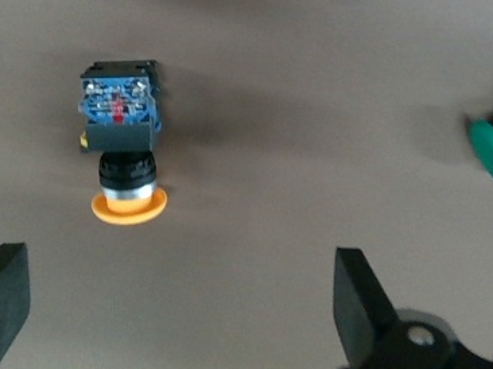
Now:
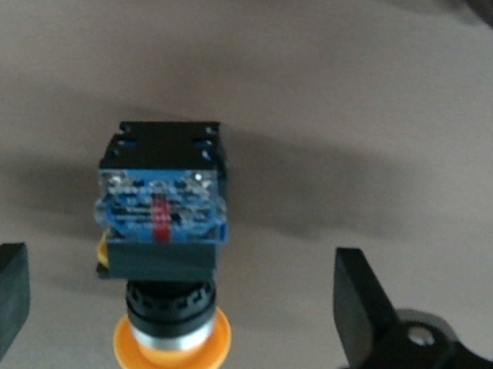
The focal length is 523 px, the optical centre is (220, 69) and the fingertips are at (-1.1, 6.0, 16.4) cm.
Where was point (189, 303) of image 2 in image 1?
[137, 168]
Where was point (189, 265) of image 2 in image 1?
[135, 140]
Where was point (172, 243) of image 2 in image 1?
[124, 125]
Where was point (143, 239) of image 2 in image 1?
[107, 122]
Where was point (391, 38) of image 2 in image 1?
[249, 2]
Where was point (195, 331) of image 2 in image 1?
[142, 187]
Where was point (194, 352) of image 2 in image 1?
[142, 202]
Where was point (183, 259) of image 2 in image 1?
[131, 136]
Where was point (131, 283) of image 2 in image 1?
[101, 158]
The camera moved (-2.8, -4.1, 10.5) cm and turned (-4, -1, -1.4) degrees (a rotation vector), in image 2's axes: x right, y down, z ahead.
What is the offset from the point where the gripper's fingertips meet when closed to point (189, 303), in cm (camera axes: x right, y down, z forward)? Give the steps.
In image 1: (137, 168)
Lens distortion: small
With the camera's turn undone = (137, 168) rotated by (4, 1, 1.4) degrees = (145, 128)
Disparity in y = 128 - 303 = -175 px
Pixels from centre = 128 - 69 = 59 px
Depth = (focal length * move down - pixels from centre * move ahead) / disparity = (523 * (-4.1) - 59 * 10.5) / (-175) = (-2144.3 - 619.5) / (-175) = -2763.8 / (-175) = 15.8 cm
Right of the camera = (x - centre x) * depth / focal length = (189 - 220) * 15.8 / 523 = -0.9 cm
Down from the camera = (y - centre y) * depth / focal length = (303 - 69) * 15.8 / 523 = 7.1 cm
From the fingertips = (right, down, depth) - fingertips = (-0.9, 7.1, 15.8) - (-1.1, 6.0, 16.4) = (0.2, 1.1, -0.6) cm
Between the fingers? maybe
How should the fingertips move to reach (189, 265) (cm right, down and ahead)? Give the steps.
In image 1: (135, 140)
Lens distortion: small
With the camera's turn undone = (135, 140) rotated by (4, 1, 1.4) degrees = (144, 101)
Disparity in y = 101 - 265 = -164 px
Pixels from centre = 101 - 69 = 32 px
Depth = (focal length * move down - pixels from centre * move ahead) / disparity = (523 * (-4.1) - 32 * 10.5) / (-164) = (-2144.3 - 336) / (-164) = -2480.3 / (-164) = 15.1 cm
Right of the camera = (x - centre x) * depth / focal length = (189 - 220) * 15.1 / 523 = -0.9 cm
Down from the camera = (y - centre y) * depth / focal length = (265 - 69) * 15.1 / 523 = 5.7 cm
From the fingertips = (right, down, depth) - fingertips = (-0.9, 5.7, 15.1) - (-1.1, 6.0, 16.4) = (0.2, -0.3, -1.3) cm
Between the fingers? yes
